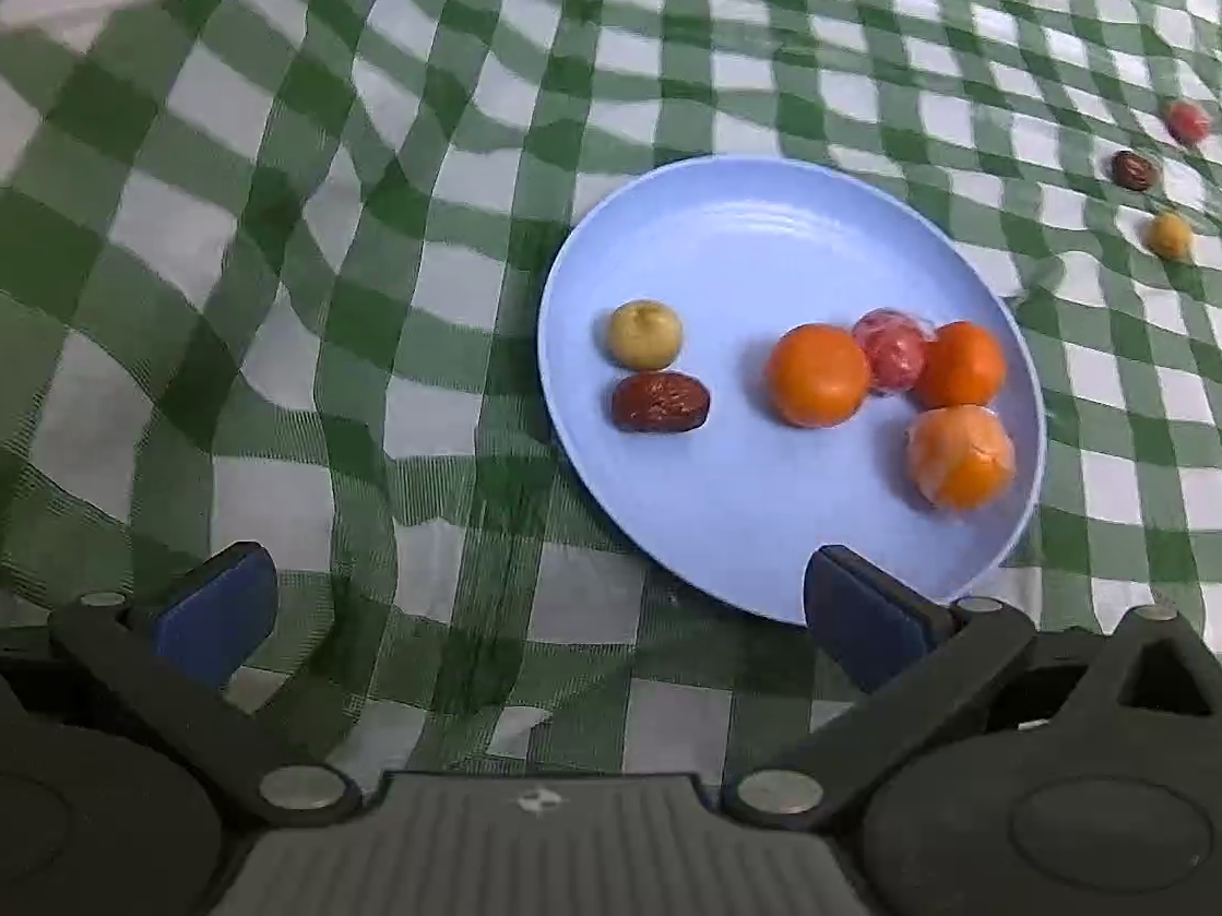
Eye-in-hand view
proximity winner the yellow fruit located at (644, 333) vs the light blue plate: the yellow fruit
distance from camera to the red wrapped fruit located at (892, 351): 28.1 cm
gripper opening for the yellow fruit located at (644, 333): 2.8 cm
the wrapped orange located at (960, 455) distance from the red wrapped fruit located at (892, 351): 4.8 cm
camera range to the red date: 27.1 cm
